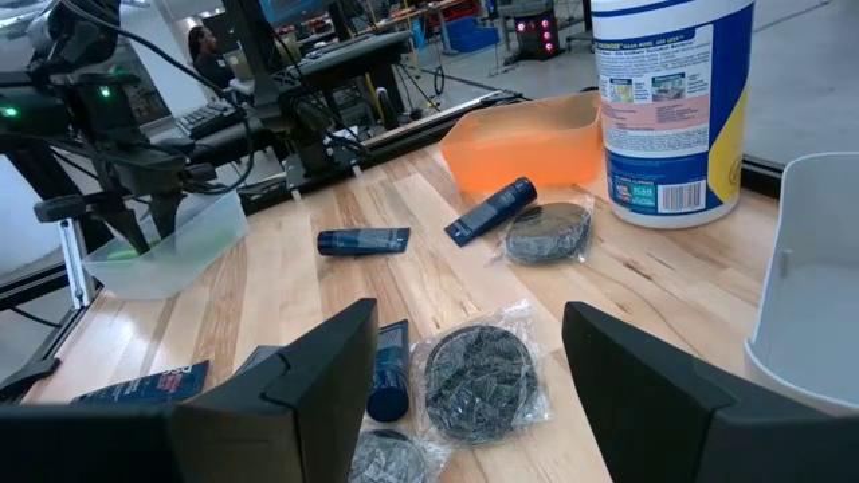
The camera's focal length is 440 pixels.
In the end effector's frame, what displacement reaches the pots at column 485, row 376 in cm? 2.6 centimetres to the right; 12.8 centimetres down; 14.5 centimetres forward
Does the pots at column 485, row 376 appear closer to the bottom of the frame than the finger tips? yes
